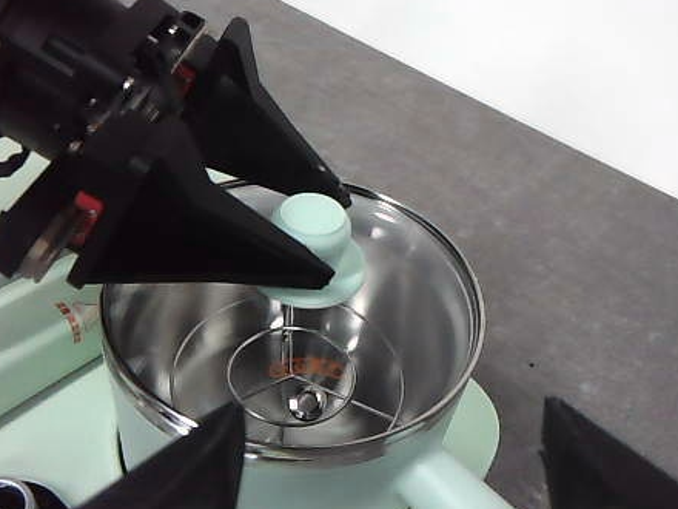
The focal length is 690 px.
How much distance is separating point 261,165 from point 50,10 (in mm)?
106

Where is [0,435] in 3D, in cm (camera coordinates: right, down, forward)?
(-15.2, 8.2, 32.9)

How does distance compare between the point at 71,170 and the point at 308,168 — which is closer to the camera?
the point at 71,170

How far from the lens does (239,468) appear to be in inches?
4.67

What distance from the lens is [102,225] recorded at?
218 millimetres

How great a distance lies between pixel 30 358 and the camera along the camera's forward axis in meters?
0.331

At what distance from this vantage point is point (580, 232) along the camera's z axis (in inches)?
23.74

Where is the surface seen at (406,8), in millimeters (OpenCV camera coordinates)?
(74, -272, 767)

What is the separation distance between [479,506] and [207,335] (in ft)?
0.482

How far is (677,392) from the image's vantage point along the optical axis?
18.74 inches

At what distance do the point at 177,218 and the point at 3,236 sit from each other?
49 millimetres

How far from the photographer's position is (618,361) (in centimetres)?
49.2

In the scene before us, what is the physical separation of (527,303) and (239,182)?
280 millimetres

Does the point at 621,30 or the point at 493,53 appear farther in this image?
the point at 493,53

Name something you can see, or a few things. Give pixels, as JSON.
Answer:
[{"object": "wire rack", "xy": [296, 377]}]

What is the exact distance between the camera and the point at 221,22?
2.643 ft

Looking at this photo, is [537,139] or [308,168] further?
[537,139]

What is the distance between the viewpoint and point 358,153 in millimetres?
648
